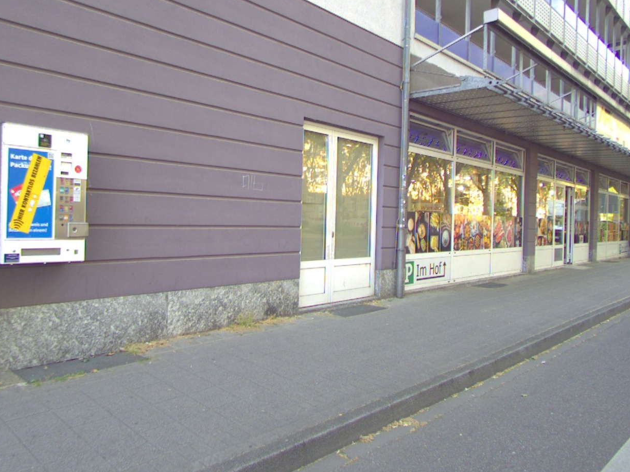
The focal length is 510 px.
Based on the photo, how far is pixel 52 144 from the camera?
3.76 metres

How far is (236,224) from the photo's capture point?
5.74 meters

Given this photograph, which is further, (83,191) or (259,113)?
(259,113)

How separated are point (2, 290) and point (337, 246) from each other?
466 cm

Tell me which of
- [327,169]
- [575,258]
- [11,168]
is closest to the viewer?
[11,168]

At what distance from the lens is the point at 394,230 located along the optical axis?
8.35m

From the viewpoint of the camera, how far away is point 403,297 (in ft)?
26.9

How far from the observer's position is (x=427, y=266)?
373 inches

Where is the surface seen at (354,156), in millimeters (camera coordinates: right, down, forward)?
(574, -1155, 7762)

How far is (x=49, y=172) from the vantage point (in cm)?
374

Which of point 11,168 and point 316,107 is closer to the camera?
point 11,168

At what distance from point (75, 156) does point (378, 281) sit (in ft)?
17.6

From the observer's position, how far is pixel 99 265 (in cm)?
438

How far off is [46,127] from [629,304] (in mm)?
10058

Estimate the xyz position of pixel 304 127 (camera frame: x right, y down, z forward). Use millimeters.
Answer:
(-141, -1375, 6720)

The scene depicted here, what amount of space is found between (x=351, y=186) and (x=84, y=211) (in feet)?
14.2

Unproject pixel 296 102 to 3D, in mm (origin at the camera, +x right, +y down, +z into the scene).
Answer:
(-246, -1621, 6416)

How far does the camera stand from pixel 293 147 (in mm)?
6387

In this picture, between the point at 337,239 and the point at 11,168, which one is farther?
the point at 337,239

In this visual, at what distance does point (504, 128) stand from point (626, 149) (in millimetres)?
5466

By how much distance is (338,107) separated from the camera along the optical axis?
7.09m

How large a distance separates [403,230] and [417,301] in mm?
1104

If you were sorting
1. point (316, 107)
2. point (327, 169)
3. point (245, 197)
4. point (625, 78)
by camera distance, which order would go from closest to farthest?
point (245, 197) → point (316, 107) → point (327, 169) → point (625, 78)
